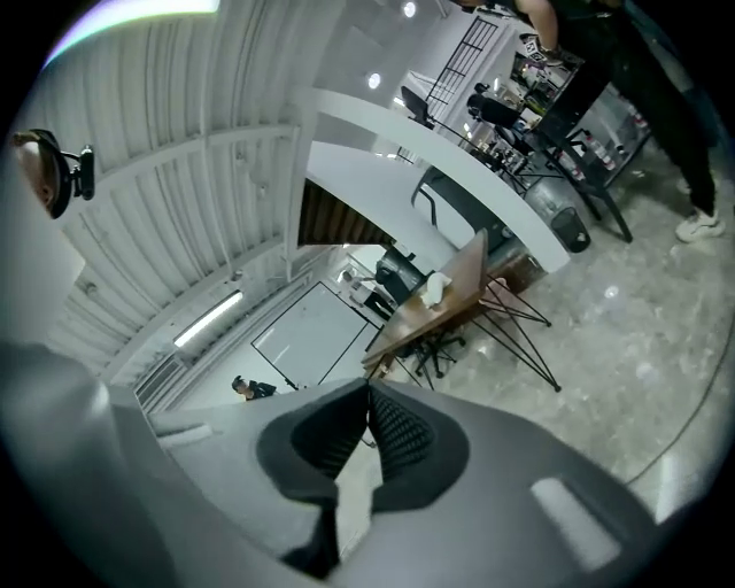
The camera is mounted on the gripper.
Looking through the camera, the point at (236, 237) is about 194 centimetres away.
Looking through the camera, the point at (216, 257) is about 184 centimetres away.
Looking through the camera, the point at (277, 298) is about 352 centimetres away.
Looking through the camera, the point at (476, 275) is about 51 centimetres away.
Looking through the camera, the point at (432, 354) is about 160 centimetres away.
